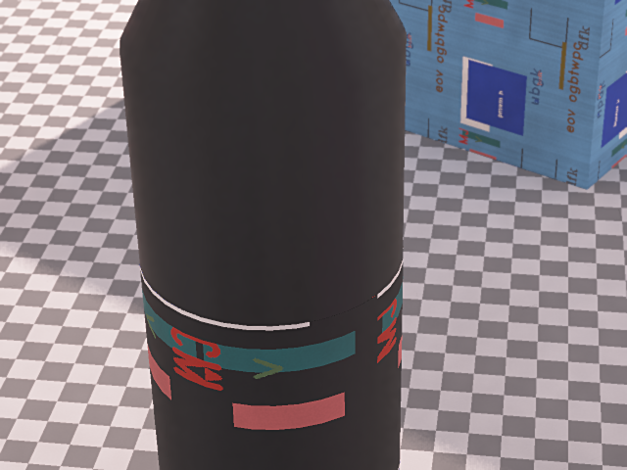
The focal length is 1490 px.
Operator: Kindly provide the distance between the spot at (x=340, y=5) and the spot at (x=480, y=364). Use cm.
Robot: 30.8 cm
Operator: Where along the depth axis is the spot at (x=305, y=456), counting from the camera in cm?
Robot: 49.0 cm
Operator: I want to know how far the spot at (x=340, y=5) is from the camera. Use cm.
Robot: 42.5 cm
